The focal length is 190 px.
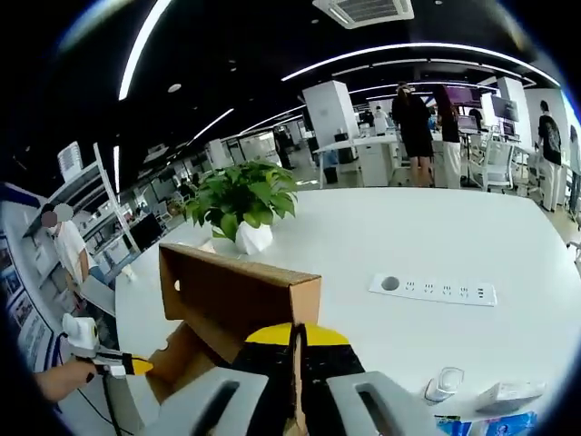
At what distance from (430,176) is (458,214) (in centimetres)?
224.0

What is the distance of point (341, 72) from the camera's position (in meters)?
3.698

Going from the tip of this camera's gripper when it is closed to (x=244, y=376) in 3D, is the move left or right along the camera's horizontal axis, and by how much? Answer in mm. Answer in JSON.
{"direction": "left", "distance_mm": 31}

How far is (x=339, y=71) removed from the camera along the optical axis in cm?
366.4

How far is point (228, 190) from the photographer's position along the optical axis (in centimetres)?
51.1

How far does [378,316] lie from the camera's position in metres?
0.315

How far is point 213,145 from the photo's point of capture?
5.270 metres

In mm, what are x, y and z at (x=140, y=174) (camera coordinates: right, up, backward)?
(-5006, 1880, -4348)

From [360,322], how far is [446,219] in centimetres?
44.8

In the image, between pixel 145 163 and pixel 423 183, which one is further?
pixel 145 163

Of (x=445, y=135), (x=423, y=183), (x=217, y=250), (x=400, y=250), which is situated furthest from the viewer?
(x=423, y=183)

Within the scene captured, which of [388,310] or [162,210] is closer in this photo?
[388,310]

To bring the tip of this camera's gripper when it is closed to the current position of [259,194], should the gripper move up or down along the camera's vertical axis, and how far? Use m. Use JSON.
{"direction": "up", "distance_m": 0.159}

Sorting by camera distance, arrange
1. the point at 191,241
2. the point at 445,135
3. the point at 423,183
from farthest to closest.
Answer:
the point at 423,183 > the point at 445,135 > the point at 191,241

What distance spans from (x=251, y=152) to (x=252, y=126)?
2.881ft

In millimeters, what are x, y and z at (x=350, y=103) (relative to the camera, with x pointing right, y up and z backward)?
(1589, 3931, -4630)

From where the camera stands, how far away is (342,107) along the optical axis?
4.304m

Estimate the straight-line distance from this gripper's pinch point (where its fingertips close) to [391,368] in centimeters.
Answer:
22.3

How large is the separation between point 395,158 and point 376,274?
3.225 meters

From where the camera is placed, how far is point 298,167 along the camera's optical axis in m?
5.460

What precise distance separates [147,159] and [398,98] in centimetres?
649.5

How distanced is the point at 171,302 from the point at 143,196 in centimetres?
644.4

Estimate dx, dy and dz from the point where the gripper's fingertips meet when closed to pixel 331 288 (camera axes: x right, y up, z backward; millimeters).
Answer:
(65, -67, -289)

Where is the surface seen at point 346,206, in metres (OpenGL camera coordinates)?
(0.200, 0.113, -0.771)

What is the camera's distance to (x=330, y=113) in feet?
14.681

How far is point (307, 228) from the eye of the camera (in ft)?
2.296

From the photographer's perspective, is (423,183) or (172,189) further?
(172,189)
